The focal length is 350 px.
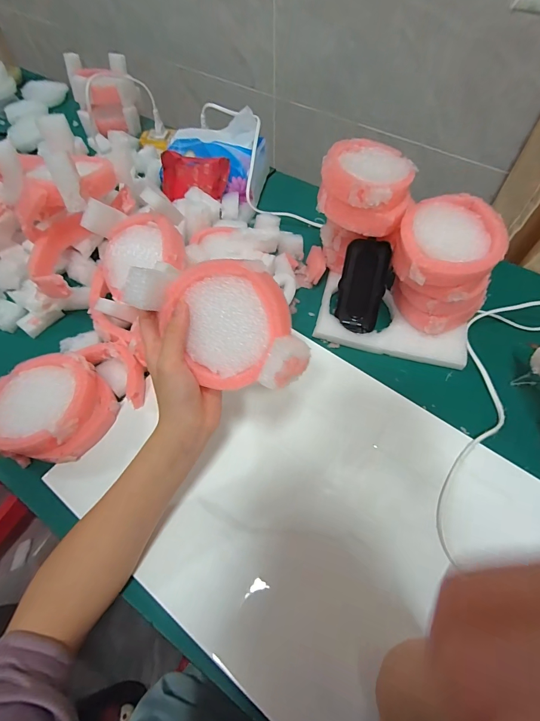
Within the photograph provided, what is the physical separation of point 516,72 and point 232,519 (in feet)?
2.10

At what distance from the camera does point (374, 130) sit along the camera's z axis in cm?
60.2

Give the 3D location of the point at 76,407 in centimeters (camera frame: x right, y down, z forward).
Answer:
(-18.5, 4.5, 33.3)

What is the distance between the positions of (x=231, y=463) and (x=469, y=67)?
1.965 feet

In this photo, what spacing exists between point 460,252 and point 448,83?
34.3 centimetres

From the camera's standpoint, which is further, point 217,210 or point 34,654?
point 217,210

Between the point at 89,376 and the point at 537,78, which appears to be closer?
the point at 89,376

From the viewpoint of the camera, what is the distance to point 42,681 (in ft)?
0.79

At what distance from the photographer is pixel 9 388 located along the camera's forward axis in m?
0.35

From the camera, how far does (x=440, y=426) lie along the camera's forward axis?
1.228ft

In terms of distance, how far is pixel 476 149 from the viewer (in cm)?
52.3

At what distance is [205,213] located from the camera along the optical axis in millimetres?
472

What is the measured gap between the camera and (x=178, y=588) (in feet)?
1.00

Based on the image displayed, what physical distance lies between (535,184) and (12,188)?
2.106ft

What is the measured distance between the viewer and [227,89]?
694 mm

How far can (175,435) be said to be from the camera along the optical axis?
10.67 inches

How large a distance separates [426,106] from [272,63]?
0.939 feet

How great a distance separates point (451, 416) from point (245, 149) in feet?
1.54

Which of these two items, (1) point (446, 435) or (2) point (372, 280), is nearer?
(1) point (446, 435)

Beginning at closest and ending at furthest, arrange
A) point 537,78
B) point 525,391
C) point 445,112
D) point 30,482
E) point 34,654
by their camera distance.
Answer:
point 34,654
point 30,482
point 525,391
point 537,78
point 445,112

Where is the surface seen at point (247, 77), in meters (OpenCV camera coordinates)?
(-0.043, -0.537, 0.665)

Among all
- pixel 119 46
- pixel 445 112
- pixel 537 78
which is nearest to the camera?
pixel 537 78

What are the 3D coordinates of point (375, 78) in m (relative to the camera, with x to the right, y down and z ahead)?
(0.167, -0.446, 0.553)
